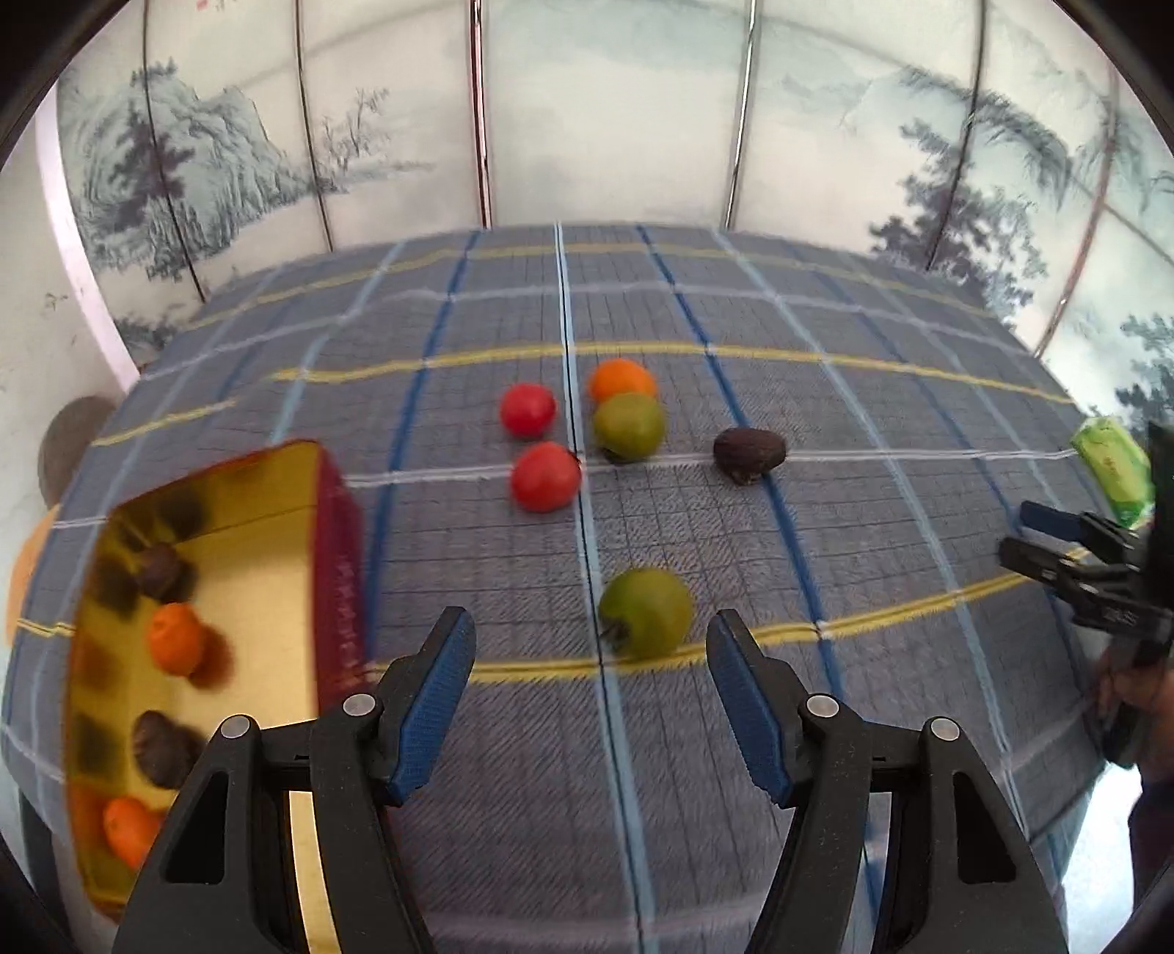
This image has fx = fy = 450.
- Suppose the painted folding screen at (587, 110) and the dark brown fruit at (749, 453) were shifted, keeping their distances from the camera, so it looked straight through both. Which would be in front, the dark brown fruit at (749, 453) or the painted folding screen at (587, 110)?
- The dark brown fruit
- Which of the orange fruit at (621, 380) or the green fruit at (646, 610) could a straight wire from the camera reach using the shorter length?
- The green fruit
